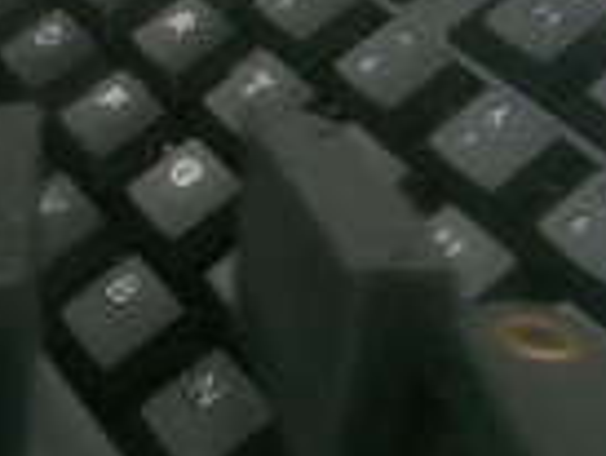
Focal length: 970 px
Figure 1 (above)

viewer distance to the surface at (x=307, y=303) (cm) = 8.5
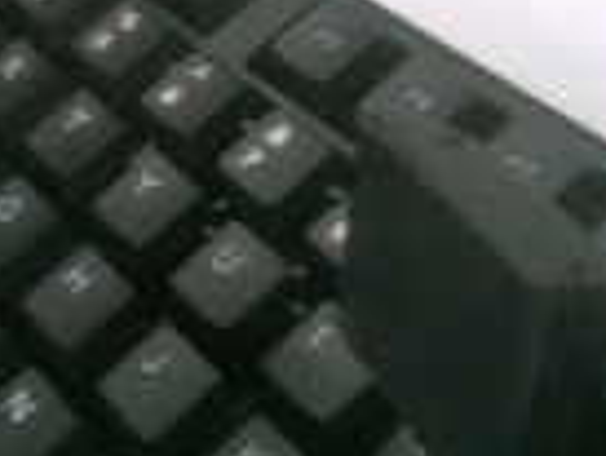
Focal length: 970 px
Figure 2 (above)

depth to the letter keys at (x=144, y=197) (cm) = 15.4
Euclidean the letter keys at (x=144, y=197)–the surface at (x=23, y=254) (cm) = 2.1
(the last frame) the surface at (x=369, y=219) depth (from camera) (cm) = 10.1
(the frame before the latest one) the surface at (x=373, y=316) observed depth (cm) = 7.7
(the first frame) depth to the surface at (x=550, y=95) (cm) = 15.6
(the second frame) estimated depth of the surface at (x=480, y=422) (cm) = 8.6
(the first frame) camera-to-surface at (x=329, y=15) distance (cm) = 16.0
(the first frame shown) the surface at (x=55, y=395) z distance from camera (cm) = 13.3
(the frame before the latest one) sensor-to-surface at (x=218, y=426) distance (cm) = 13.0
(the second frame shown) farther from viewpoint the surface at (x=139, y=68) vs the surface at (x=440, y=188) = surface at (x=139, y=68)
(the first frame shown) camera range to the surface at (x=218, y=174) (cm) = 14.7
